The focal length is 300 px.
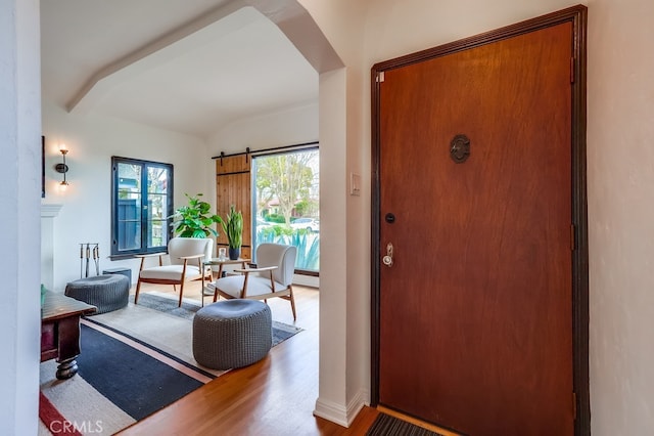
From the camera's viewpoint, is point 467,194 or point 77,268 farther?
point 77,268

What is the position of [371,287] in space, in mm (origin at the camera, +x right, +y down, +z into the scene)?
(258, 401, 1729)

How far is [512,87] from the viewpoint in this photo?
1342mm

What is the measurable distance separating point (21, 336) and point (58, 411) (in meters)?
1.72

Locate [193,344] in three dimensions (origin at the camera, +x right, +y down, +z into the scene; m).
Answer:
(-0.98, 0.92, 2.18)

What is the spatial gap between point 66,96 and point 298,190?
3248 mm

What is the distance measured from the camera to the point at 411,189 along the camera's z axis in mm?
1582

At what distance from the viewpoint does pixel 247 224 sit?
16.6ft

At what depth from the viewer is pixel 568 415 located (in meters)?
1.27

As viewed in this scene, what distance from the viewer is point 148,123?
15.8ft

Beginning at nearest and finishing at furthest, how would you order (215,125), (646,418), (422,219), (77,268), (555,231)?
(646,418)
(555,231)
(422,219)
(77,268)
(215,125)

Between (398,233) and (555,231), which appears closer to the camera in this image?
(555,231)

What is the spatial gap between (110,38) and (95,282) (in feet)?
8.04

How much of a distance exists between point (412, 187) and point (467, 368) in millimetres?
937

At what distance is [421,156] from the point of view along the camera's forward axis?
155 cm

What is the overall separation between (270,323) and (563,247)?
6.34 ft

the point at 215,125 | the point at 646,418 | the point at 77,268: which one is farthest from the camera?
the point at 215,125

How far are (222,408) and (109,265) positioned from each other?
12.5 ft

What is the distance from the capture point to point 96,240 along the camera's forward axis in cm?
429

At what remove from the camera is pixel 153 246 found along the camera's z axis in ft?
16.3

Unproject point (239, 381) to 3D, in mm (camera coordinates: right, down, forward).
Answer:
(-580, 1082, 1977)

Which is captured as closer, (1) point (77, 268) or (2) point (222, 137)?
(1) point (77, 268)

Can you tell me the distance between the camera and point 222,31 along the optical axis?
8.48 ft
